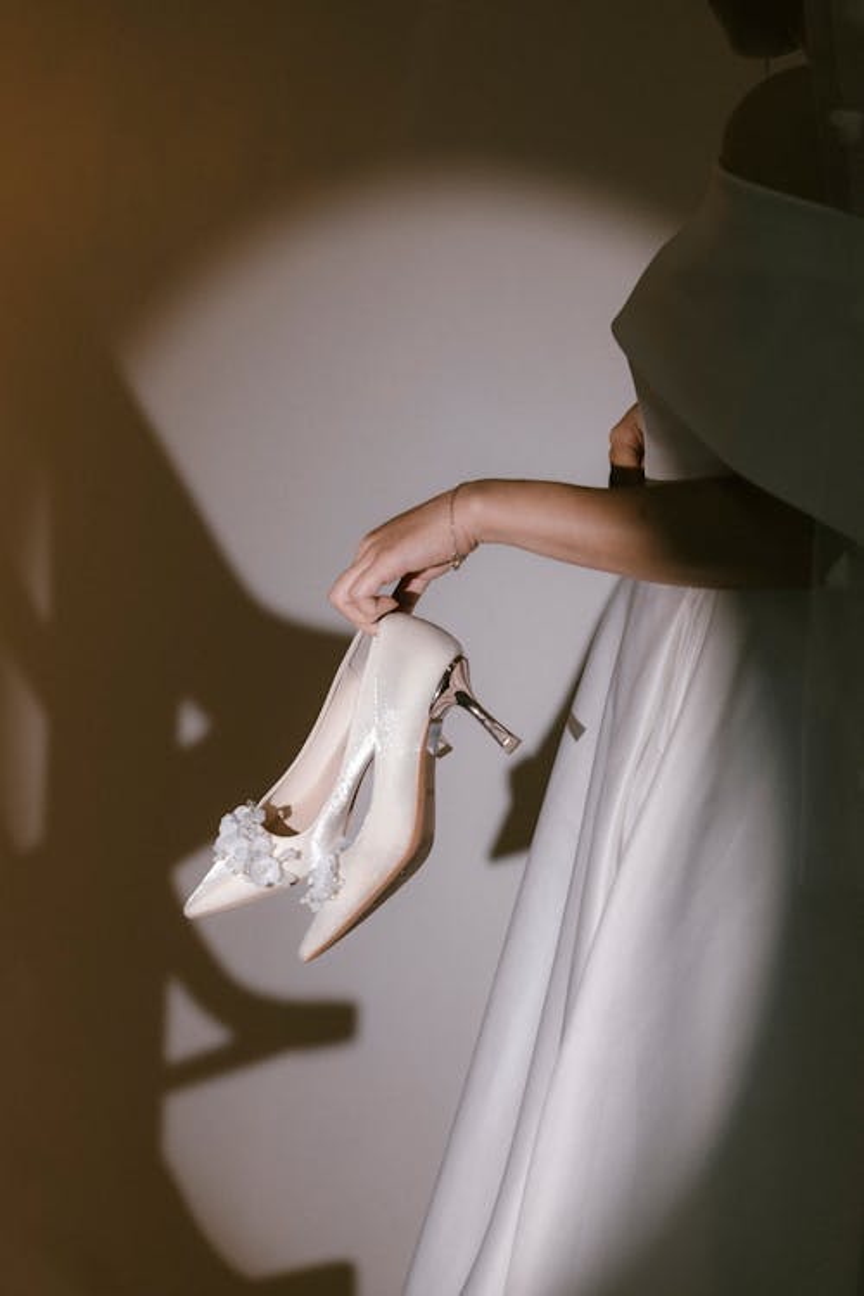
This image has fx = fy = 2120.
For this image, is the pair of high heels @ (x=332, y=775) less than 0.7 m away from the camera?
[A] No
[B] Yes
[A]
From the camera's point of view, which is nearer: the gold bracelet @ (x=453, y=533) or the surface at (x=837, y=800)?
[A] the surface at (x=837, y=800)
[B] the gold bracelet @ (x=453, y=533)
[A]
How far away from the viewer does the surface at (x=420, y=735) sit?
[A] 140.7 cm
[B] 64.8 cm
[A]
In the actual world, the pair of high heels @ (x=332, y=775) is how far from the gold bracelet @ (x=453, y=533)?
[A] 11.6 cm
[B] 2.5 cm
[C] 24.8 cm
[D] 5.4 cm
[C]
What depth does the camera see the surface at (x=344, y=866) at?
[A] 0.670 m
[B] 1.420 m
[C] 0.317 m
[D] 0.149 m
[B]
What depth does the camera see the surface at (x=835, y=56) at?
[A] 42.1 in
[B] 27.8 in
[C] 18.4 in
[A]
